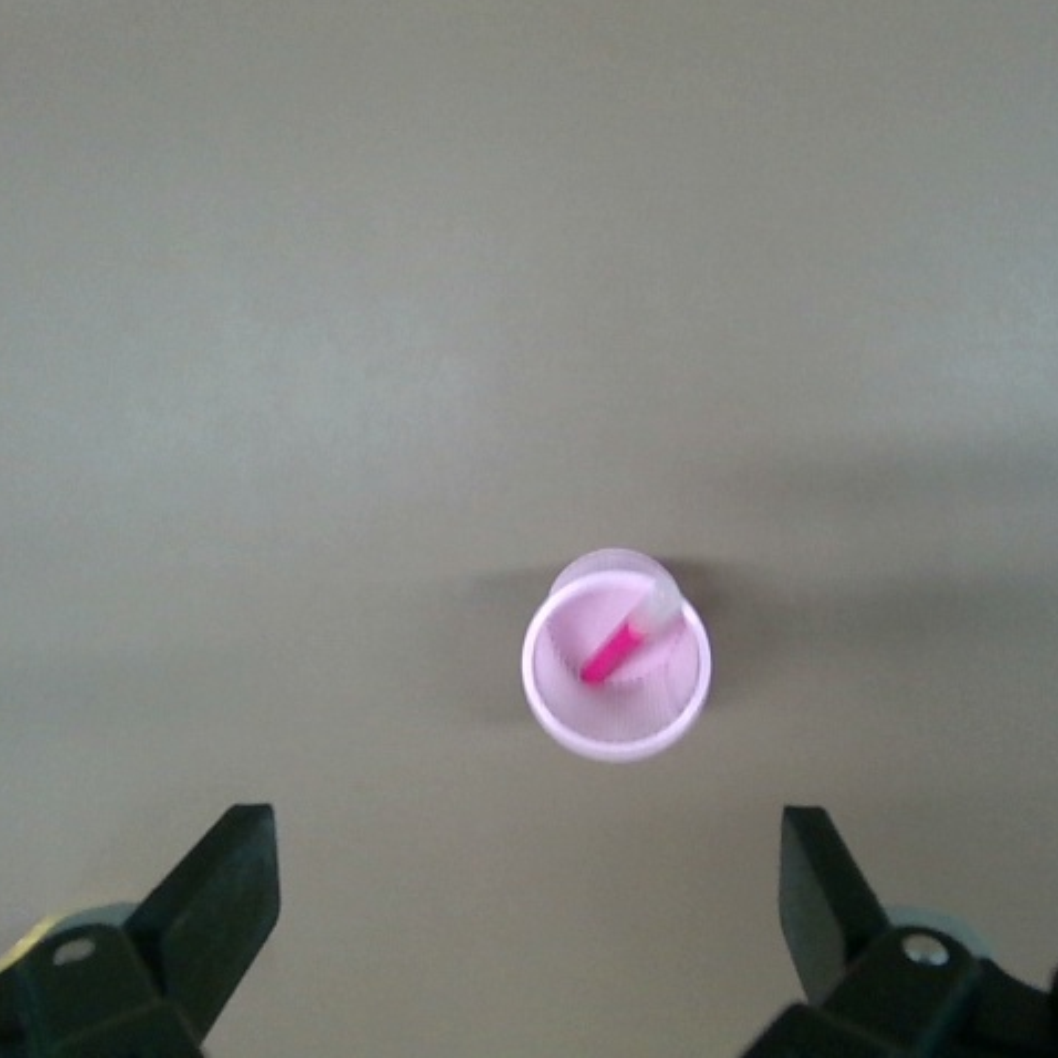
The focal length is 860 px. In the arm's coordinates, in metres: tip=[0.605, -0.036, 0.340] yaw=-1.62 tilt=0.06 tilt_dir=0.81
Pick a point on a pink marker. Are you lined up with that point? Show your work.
Pink marker: at (658, 609)
Spot straight below the gripper: (594, 614)
Error right in the image ~ 0.034 m
Error up in the image ~ 0.015 m
Image right, in the arm's axes = (cos(yaw), sin(yaw)) = (cos(-1.62), sin(-1.62)) = (-0.049, -0.999)
Image up, in the arm's axes = (-sin(yaw), cos(yaw)) = (0.999, -0.049)
Move = error right * image right + error up * image up = 0.034 * (-0.049, -0.999) + 0.015 * (0.999, -0.049) = (0.013, -0.035) m
Target = tip + move = (0.605, -0.036) + (0.013, -0.035) = (0.618, -0.071) m
Length of the move = sqrt(0.013**2 + (-0.035)**2) = 0.037 m
Lined up (within 0.02 m)? 0.037 >= 0.02, so no
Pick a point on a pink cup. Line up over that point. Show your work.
Pink cup: at (618, 720)
Spot straight below the gripper: (594, 614)
Error right in the image ~ 0.013 m
Error up in the image ~ -0.049 m
Image right, in the arm's axes = (cos(yaw), sin(yaw)) = (cos(-1.62), sin(-1.62)) = (-0.049, -0.999)
Image up, in the arm's axes = (-sin(yaw), cos(yaw)) = (0.999, -0.049)
Move = error right * image right + error up * image up = 0.013 * (-0.049, -0.999) + (-0.049) * (0.999, -0.049) = (-0.050, -0.011) m
Target = tip + move = (0.605, -0.036) + (-0.050, -0.011) = (0.555, -0.047) m
Length of the move = sqrt((-0.050)**2 + (-0.011)**2) = 0.051 m
Lined up already (within 0.02 m)? 0.051 >= 0.02, so no
